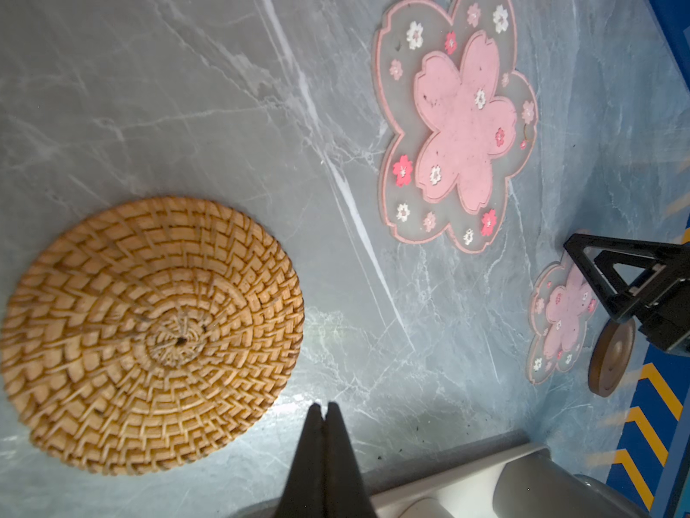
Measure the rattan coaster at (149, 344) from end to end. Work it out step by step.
True size: about 10.5 cm
Edge pixels: (91, 217), (212, 451)
Size in pixels = sqrt((212 - 91)^2 + (451 - 217)^2) = 263 px
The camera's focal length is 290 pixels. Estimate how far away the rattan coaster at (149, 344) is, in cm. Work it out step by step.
Distance = focal length * true size / size in pixels = 290 * 10.5 / 263 = 11.6 cm
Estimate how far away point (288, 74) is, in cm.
12.5
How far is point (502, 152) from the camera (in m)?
0.207
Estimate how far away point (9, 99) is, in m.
0.087
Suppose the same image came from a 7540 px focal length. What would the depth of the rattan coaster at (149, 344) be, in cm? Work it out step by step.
Distance = focal length * true size / size in pixels = 7540 * 10.5 / 263 = 301.0 cm
